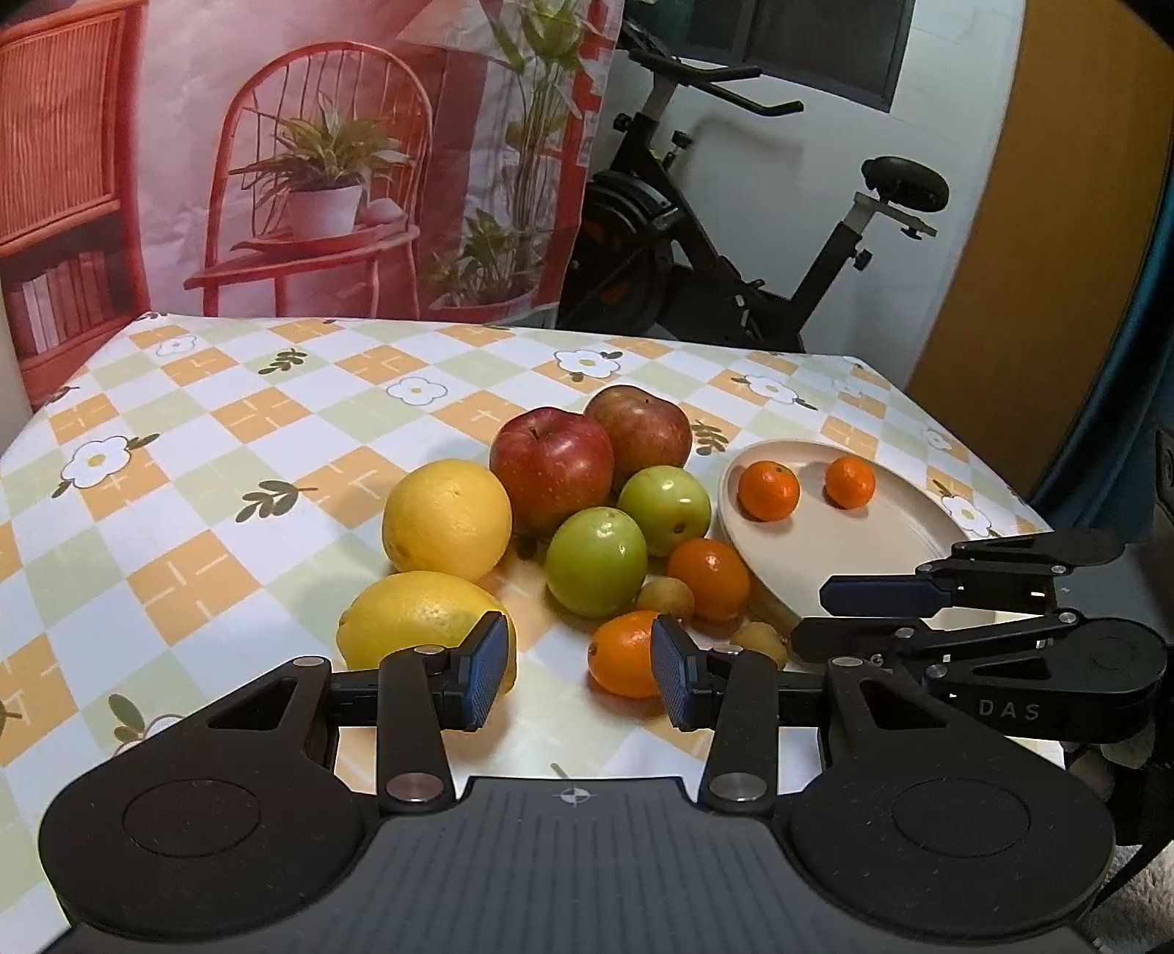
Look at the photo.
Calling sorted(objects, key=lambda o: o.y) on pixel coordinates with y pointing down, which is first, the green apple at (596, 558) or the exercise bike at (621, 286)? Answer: the exercise bike
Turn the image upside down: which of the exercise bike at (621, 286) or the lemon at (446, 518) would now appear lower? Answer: the exercise bike
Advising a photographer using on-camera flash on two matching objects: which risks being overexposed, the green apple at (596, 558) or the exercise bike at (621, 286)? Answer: the green apple
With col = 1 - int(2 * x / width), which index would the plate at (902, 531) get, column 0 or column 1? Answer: column 0
